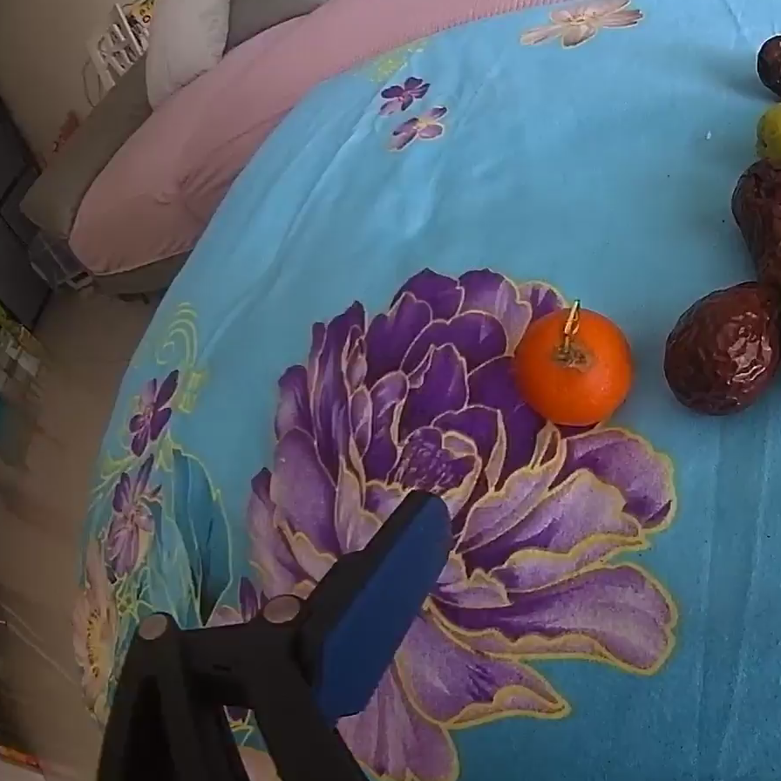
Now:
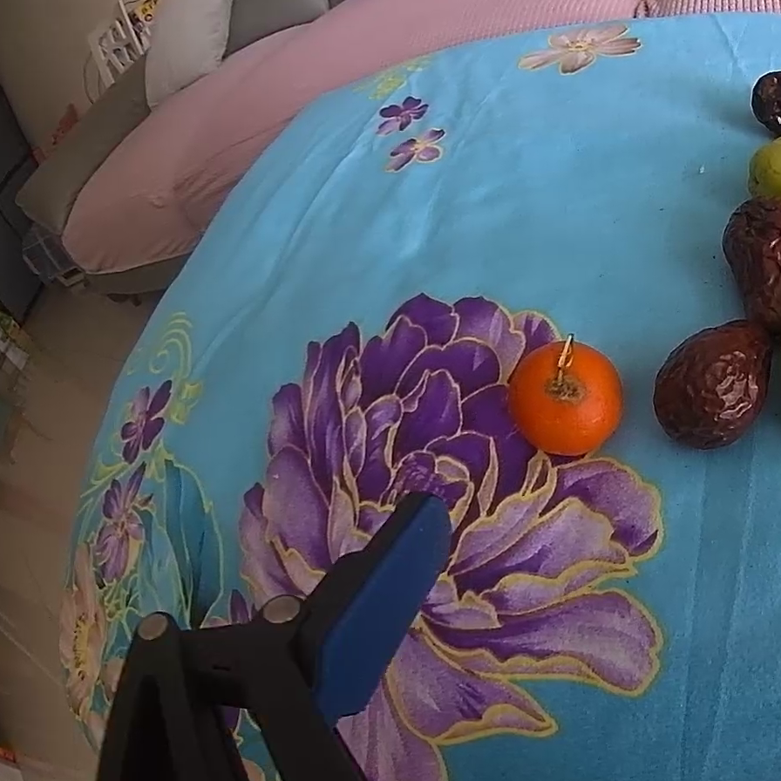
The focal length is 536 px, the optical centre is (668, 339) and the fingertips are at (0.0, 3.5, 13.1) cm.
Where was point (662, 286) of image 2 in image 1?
[669, 252]
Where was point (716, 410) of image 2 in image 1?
[728, 373]
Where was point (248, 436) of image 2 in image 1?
[254, 421]
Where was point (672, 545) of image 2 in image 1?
[686, 516]
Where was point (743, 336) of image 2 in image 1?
[755, 297]
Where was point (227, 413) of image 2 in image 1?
[233, 400]
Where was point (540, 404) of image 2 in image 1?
[547, 373]
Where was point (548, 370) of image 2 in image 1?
[554, 338]
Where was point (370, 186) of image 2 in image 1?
[372, 168]
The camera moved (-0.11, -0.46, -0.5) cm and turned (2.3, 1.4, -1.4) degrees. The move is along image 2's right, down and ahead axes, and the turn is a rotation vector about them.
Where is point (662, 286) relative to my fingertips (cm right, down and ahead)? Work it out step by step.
Match in image 1: (669, 252)
Lens distortion: too large to triangulate
Depth ≈ 20.8 cm
Right of the camera = (x - centre x) · depth / focal length = (662 - 668) · 20.8 / 536 = -0.2 cm
Down from the camera = (y - centre y) · depth / focal length = (286 - 339) · 20.8 / 536 = -2.1 cm
Offset = (right, down, depth) - fingertips = (-0.2, -2.1, 20.8) - (0.0, 3.5, 13.1) = (-0.2, -5.6, 7.7) cm
If I closed now, would that point be between the fingertips? no
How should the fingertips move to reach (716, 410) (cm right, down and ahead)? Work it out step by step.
Match in image 1: (728, 373)
Lens distortion: small
Corrected for the turn = (728, 373) rotated by (-2.3, -1.4, 1.4) degrees = (714, 396)
Parallax in y = 396 - 410 = -14 px
Pixels from centre = 396 - 339 = 57 px
Depth = (focal length · move down - pixels from centre · move ahead) / parallax = (536 · (-0.46) - 57 · (-0.5)) / (-14) = (-246.56 - (-28.5)) / (-14) = -218.06 / (-14) = 15.6 cm
Right of the camera = (x - centre x) · depth / focal length = (716 - 668) · 15.6 / 536 = 1.4 cm
Down from the camera = (y - centre y) · depth / focal length = (410 - 339) · 15.6 / 536 = 2.1 cm
Offset = (right, down, depth) - fingertips = (1.4, 2.1, 15.6) - (0.0, 3.5, 13.1) = (1.4, -1.4, 2.5) cm
If I closed now, would that point be between the fingertips? no
